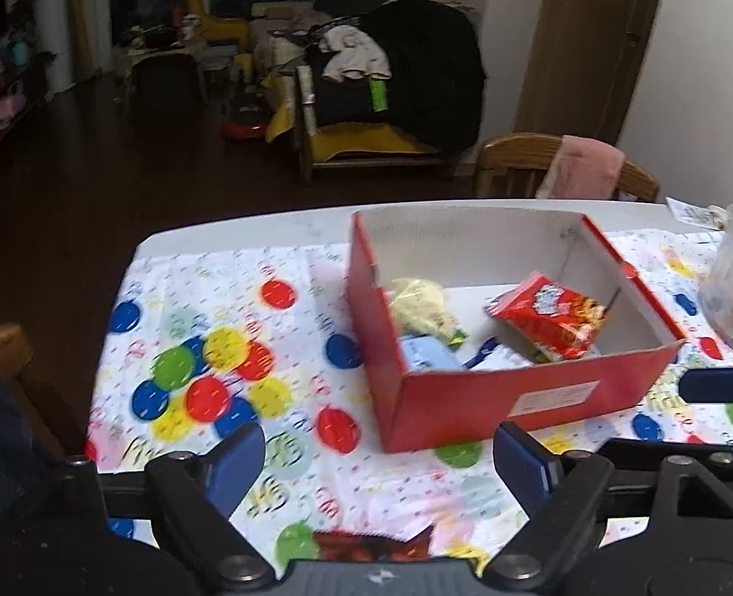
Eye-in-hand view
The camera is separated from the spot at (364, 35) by 1.78 m.
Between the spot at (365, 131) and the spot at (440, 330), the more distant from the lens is the spot at (365, 131).
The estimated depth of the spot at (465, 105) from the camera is 2.00 m.
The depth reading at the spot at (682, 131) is 1.03 m.
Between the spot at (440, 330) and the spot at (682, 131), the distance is 1.11 m.
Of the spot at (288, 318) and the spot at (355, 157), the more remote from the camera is the spot at (355, 157).
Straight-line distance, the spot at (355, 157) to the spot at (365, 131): 0.15 m.
